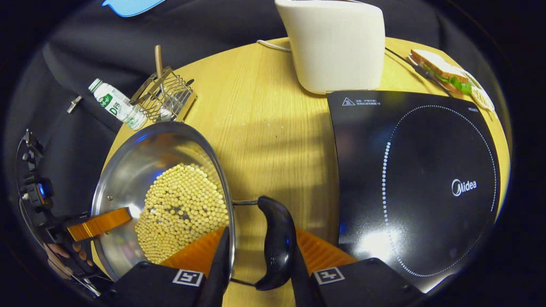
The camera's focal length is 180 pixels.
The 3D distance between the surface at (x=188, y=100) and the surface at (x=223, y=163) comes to 7.4 inches.
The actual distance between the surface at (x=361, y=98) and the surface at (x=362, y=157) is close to 3.2 inches.
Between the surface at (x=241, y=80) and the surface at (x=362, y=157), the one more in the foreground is the surface at (x=362, y=157).
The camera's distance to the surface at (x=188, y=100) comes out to 12.0 inches.
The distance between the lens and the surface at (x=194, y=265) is 2.8 inches.
